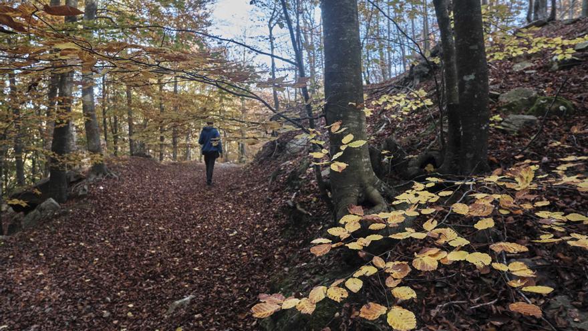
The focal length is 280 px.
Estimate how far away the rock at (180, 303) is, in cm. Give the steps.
Edge pixels: (167, 309), (195, 297)
Actual size: about 40.1 cm
Apparent size = sqrt((195 - 167)^2 + (309 - 297)^2) = 30 px
Distance = focal length * actual size / apparent size = 280 * 40.1 / 30 = 374.3 cm
